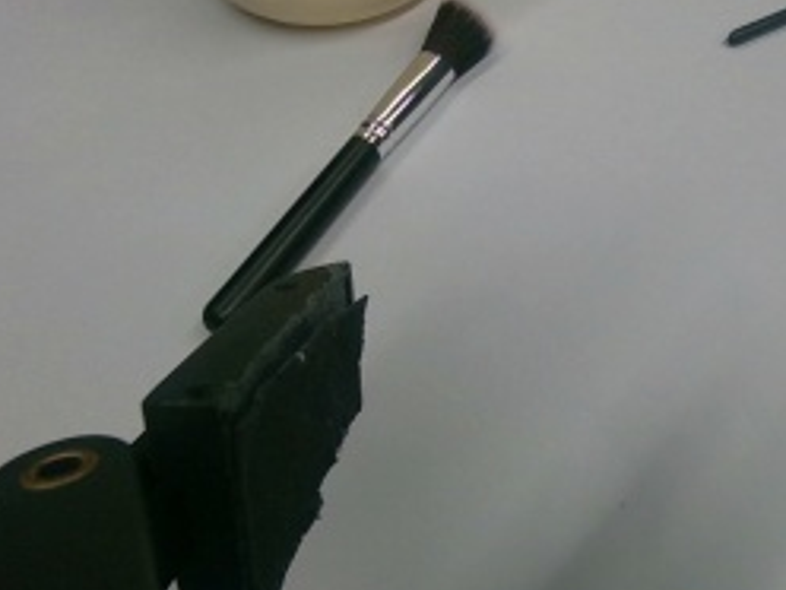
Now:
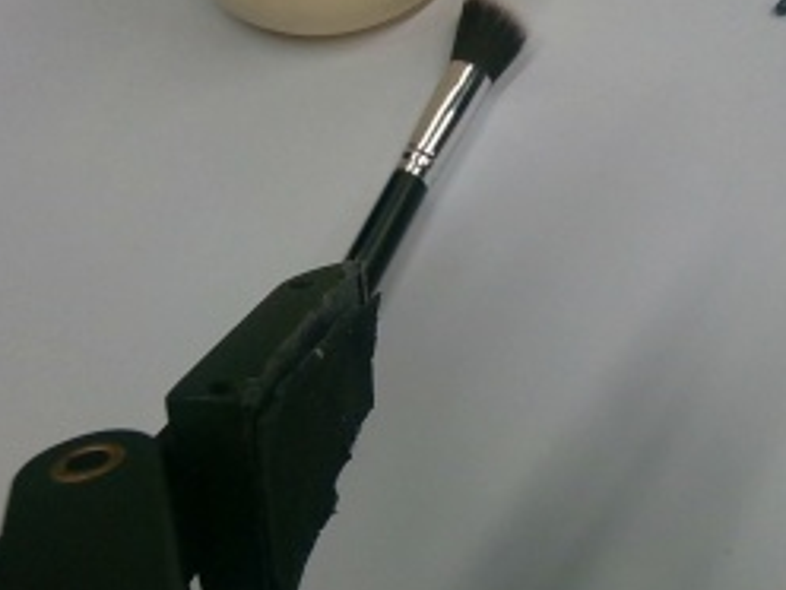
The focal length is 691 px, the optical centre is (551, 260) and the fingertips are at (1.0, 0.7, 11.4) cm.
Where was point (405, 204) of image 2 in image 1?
[356, 169]
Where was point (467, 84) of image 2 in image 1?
[432, 72]
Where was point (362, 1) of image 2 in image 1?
out of view
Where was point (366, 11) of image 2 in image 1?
[350, 5]
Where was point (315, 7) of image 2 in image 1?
out of view
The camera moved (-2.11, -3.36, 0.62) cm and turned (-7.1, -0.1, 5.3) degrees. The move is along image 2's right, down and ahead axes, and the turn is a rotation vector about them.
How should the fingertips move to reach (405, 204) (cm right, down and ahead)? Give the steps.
Same point in image 1: (356, 169)
Lens distortion: small
Corrected for the turn = (356, 169) rotated by (7.1, 0.1, -5.3) degrees = (341, 99)
Parallax in y = 99 − 204 = -105 px
Pixels from centre = 99 − 260 = -161 px
Depth = (focal length × move down − pixels from centre × move ahead) ÷ parallax = (691 × (-3.36) − (-161) × 0.62) ÷ (-105) = (-2321.76 − (-99.82)) ÷ (-105) = -2221.94 ÷ (-105) = 21.2 cm
Right of the camera = (x − centre x) × depth ÷ focal length = (405 − 551) × 21.2 ÷ 691 = -4.5 cm
Down from the camera = (y − centre y) × depth ÷ focal length = (204 − 260) × 21.2 ÷ 691 = -1.7 cm
Offset = (right, down, depth) − fingertips = (-4.5, -1.7, 21.2) − (1.0, 0.7, 11.4) = (-5.5, -2.4, 9.8) cm
Would closing now pinch that exact spot? no
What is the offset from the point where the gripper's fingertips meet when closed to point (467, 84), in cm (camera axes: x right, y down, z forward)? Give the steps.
Same point in image 1: (432, 72)
Lens distortion: small
Corrected for the turn = (432, 72) rotated by (7.1, 0.1, -5.3) degrees = (407, -11)
Parallax in y = -11 − 84 = -95 px
Pixels from centre = -11 − 260 = -271 px
Depth = (focal length × move down − pixels from centre × move ahead) ÷ parallax = (691 × (-3.36) − (-271) × 0.62) ÷ (-95) = (-2321.76 − (-168.02)) ÷ (-95) = -2153.74 ÷ (-95) = 22.7 cm
Right of the camera = (x − centre x) × depth ÷ focal length = (467 − 551) × 22.7 ÷ 691 = -2.8 cm
Down from the camera = (y − centre y) × depth ÷ focal length = (84 − 260) × 22.7 ÷ 691 = -5.8 cm
Offset = (right, down, depth) − fingertips = (-2.8, -5.8, 22.7) − (1.0, 0.7, 11.4) = (-3.8, -6.5, 11.3) cm
Would closing now pinch that exact spot? no
